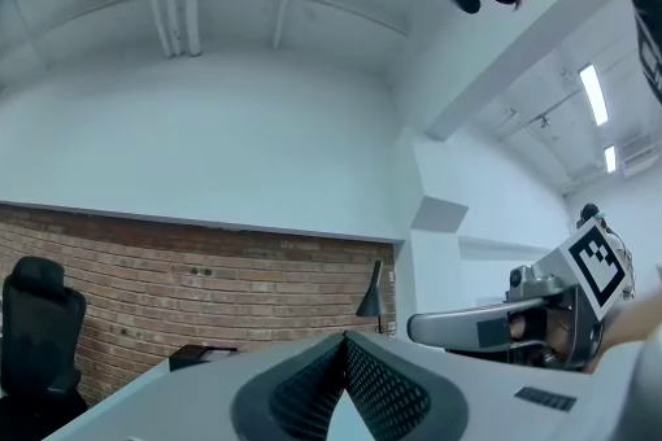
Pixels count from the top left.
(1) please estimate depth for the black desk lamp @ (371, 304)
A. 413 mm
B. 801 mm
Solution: B
